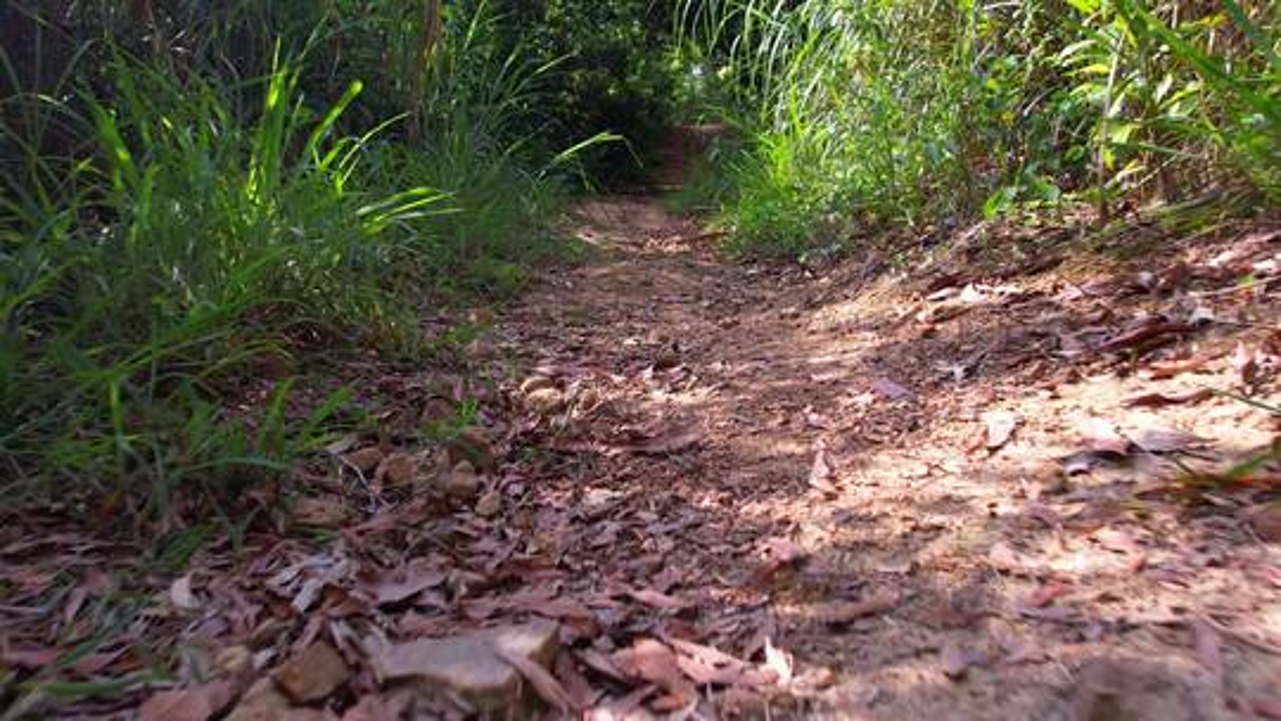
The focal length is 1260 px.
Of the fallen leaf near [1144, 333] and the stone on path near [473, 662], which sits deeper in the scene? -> The fallen leaf
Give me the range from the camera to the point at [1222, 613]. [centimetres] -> Approximately 106.6 cm
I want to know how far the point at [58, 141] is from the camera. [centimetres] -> Approximately 196.1 cm
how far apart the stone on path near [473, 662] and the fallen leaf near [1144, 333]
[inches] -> Approximately 36.9 in
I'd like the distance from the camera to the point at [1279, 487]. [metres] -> Approximately 1.187 m
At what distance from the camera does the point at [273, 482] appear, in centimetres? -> Approximately 136.2 cm
